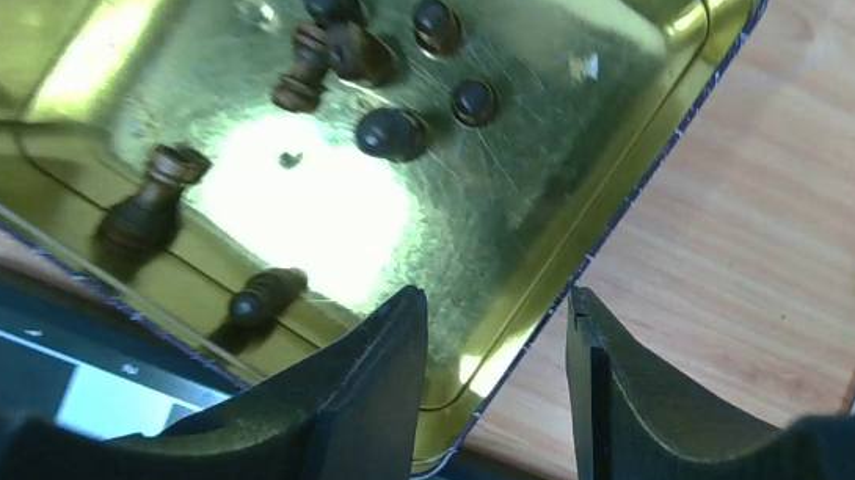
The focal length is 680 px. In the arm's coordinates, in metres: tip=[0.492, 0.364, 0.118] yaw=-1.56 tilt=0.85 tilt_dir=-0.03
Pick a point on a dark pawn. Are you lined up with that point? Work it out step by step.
Dark pawn: at (392, 130)
Spot straight below the gripper: (495, 269)
Gap right in the image ≈ -0.028 m
Gap up in the image ≈ 0.042 m
Image right, in the arm's axes = (cos(yaw), sin(yaw)) = (cos(-1.56), sin(-1.56)) = (0.011, -1.000)
Image up, in the arm's axes = (-sin(yaw), cos(yaw)) = (1.000, 0.011)
Move = gap right * image right + gap up * image up = -0.028 * (0.011, -1.000) + 0.042 * (1.000, 0.011) = (0.042, 0.028) m
Target = tip + move = (0.492, 0.364) + (0.042, 0.028) = (0.534, 0.392) m
Distance to move = sqrt(0.042^2 + 0.028^2) = 0.050 m
Lined up (within 0.02 m)? 0.050 >= 0.02, so no
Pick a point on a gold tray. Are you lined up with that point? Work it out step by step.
Gold tray: at (91, 57)
Spot straight below the gripper: (495, 269)
Gap right in the image ≈ -0.130 m
Gap up in the image ≈ 0.070 m
Image right, in the arm's axes = (cos(yaw), sin(yaw)) = (cos(-1.56), sin(-1.56)) = (0.011, -1.000)
Image up, in the arm's axes = (-sin(yaw), cos(yaw)) = (1.000, 0.011)
Move = gap right * image right + gap up * image up = -0.130 * (0.011, -1.000) + 0.070 * (1.000, 0.011) = (0.069, 0.131) m
Target = tip + move = (0.492, 0.364) + (0.069, 0.131) = (0.561, 0.495) m
Distance to move = sqrt(0.069^2 + 0.131^2) = 0.148 m
Lined up (within 0.02 m)? 0.148 >= 0.02, so no
